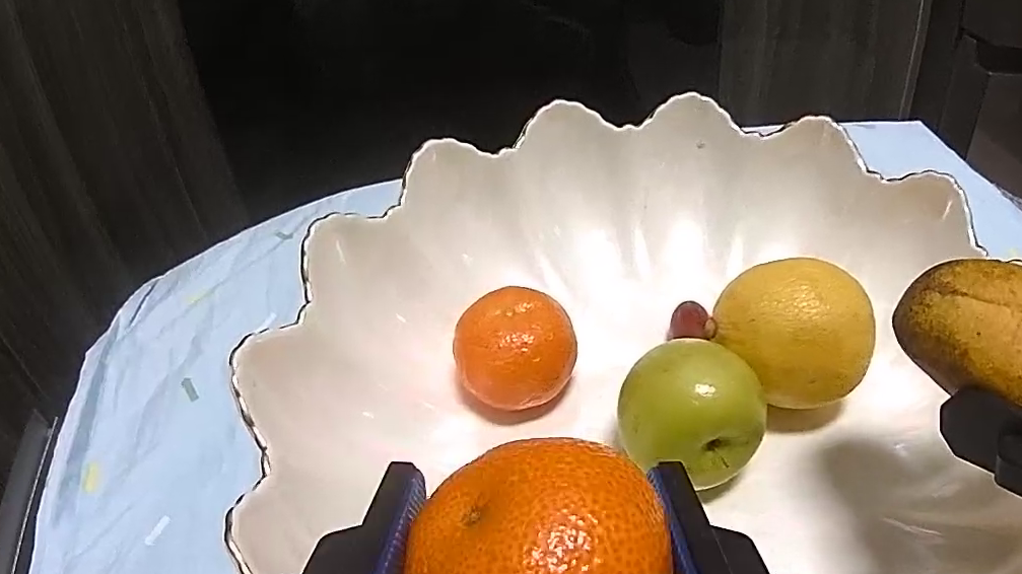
Which of the smaller orange at (516,337) or the large orange at (538,557) survives longer if the picture is cropped upward from its bottom?
Options: the large orange | the smaller orange
the smaller orange
Would the smaller orange at (516,337) need a longer hook than the large orange at (538,557) to pull it in to the camera?
Options: no | yes
yes
A scanner reads this picture one horizontal line at a time, beginning with the bottom line. Which of the large orange at (538,557) or the smaller orange at (516,337) does it reach first?
Options: the large orange | the smaller orange
the large orange
If this photo were printed as a transparency, would the white scalloped bowl at (854,497) appear on the left or right when viewed face-down?
Options: left | right
left
